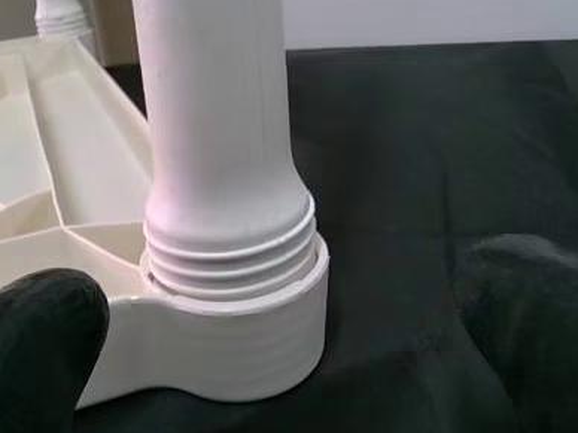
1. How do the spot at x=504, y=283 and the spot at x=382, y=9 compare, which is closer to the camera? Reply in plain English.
Of the spot at x=504, y=283 and the spot at x=382, y=9, the camera is closer to the spot at x=504, y=283.
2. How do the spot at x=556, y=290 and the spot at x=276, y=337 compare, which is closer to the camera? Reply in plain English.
Of the spot at x=556, y=290 and the spot at x=276, y=337, the camera is closer to the spot at x=556, y=290.
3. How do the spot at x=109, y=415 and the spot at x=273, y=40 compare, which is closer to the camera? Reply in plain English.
Of the spot at x=109, y=415 and the spot at x=273, y=40, the camera is closer to the spot at x=273, y=40.
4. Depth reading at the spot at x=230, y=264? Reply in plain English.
The camera sees the spot at x=230, y=264 at a depth of 146 mm.
